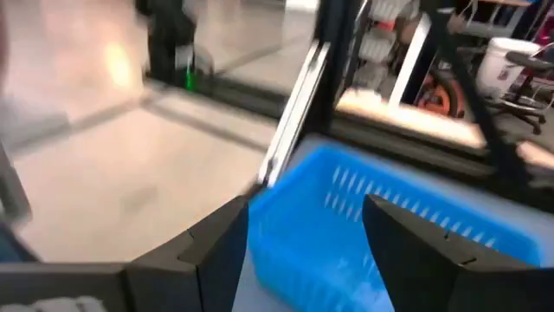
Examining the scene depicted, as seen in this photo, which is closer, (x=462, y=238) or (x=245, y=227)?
(x=462, y=238)

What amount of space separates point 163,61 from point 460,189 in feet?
1.396

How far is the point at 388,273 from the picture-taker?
3.43 inches

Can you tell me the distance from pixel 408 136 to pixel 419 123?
4.9 cm

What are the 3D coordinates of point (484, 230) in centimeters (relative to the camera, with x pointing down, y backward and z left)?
(4.7, -17.9, -13.2)

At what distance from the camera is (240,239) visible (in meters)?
0.091

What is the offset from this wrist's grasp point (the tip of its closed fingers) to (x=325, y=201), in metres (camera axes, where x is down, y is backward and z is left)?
(0.020, -0.141, -0.031)

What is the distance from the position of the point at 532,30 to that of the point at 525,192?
3489mm

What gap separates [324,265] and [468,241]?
0.486 ft

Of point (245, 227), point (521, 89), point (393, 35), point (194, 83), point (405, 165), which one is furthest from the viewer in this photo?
point (521, 89)

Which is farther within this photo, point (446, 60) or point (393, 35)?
point (393, 35)

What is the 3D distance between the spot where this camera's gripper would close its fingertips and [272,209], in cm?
9.2

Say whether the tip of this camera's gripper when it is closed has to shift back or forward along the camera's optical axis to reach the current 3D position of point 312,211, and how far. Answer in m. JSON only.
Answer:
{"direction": "forward", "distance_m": 0.138}

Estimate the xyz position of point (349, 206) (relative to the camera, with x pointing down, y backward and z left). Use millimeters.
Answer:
(41, -237, -60)

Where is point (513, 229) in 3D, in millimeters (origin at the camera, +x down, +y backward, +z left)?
(44, -171, -144)

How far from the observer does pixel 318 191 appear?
0.250 m

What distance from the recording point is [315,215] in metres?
0.244

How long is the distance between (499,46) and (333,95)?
301.8 centimetres

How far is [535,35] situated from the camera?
104.68 inches

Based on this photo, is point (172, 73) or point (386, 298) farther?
point (172, 73)

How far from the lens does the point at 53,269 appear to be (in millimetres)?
35

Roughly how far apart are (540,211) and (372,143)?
0.562 feet

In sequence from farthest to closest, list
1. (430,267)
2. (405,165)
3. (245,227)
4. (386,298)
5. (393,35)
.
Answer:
(393,35), (405,165), (386,298), (245,227), (430,267)

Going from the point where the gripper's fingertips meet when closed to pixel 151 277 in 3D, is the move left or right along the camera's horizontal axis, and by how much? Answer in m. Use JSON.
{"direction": "left", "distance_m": 0.029}

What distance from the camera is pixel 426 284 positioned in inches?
2.71

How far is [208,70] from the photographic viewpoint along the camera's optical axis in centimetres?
45.1

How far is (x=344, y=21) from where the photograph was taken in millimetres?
284
